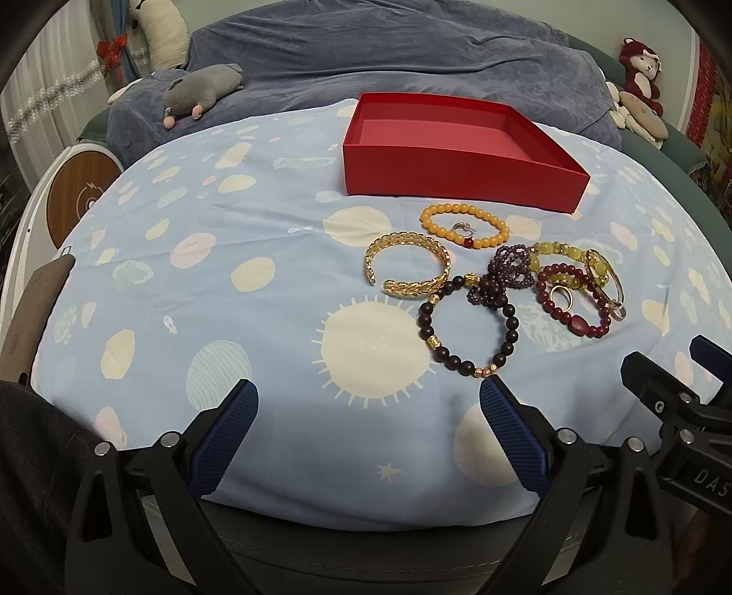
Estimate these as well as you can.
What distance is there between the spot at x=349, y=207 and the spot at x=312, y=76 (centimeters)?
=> About 119.3 cm.
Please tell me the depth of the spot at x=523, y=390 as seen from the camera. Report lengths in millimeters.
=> About 133 mm.
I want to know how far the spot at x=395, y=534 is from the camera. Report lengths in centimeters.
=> About 10.0 cm.
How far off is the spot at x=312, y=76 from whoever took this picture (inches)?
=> About 37.9 in.
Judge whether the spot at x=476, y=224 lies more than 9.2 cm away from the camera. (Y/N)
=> Y.
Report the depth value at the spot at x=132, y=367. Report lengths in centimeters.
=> About 14.6 cm.
